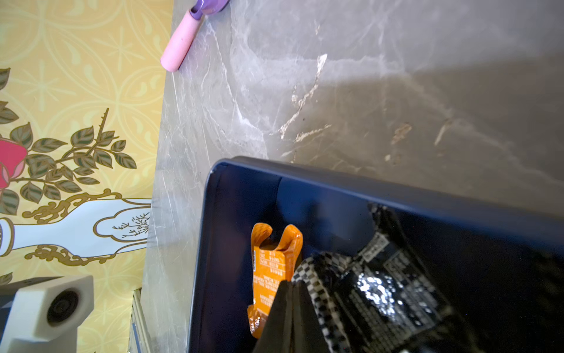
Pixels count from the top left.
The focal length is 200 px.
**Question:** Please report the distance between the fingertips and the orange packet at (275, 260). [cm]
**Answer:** About 2.1 cm from the orange packet at (275, 260).

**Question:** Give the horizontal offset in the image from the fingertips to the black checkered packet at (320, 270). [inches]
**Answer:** Probably 0.6 in right.

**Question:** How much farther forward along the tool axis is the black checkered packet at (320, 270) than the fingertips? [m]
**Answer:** Approximately 0.005 m.

